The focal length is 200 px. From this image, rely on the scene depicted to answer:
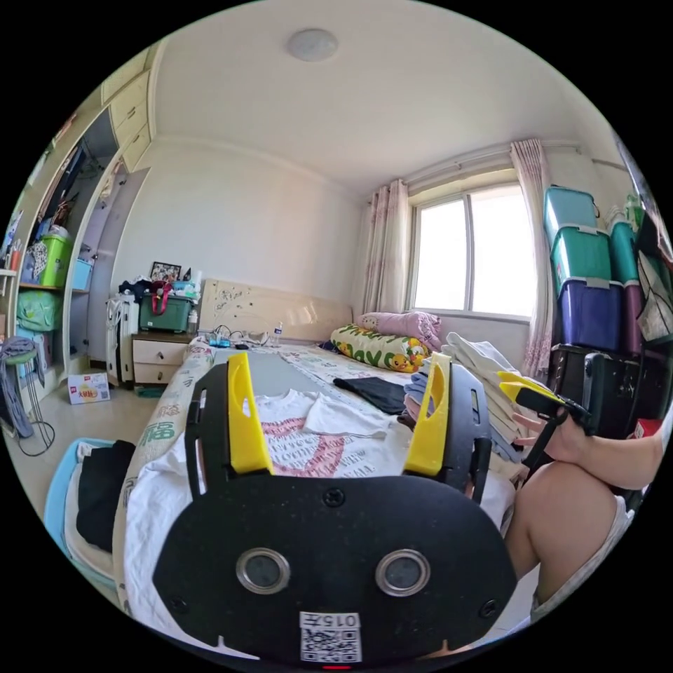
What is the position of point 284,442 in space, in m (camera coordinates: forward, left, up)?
(0.444, 0.134, -0.246)

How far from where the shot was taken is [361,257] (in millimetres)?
3140

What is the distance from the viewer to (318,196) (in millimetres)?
2694

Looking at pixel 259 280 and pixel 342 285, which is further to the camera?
pixel 342 285

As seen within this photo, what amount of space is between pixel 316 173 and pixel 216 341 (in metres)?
3.032

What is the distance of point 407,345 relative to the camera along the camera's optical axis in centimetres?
171.6

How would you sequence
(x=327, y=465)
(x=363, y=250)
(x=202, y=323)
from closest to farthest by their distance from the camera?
1. (x=327, y=465)
2. (x=202, y=323)
3. (x=363, y=250)

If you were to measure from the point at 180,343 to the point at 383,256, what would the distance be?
9.037 feet

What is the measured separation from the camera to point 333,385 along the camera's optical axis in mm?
1050

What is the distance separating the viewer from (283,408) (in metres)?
0.645

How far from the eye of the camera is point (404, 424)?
59.5cm

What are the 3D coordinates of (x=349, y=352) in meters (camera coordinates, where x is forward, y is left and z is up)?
(2.148, -0.123, -0.105)

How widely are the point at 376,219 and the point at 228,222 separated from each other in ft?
7.323

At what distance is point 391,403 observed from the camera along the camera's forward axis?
0.839 m

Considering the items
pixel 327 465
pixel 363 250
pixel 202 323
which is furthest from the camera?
pixel 363 250

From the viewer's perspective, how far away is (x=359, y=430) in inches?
21.75

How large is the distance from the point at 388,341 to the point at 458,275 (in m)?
1.367

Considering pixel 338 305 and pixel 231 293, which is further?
pixel 338 305

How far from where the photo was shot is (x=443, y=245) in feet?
7.540

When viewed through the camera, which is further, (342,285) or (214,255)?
(342,285)

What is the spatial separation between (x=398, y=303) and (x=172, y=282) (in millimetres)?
2809

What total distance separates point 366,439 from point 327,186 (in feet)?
12.113

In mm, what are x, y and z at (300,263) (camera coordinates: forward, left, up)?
(2755, 561, 1166)
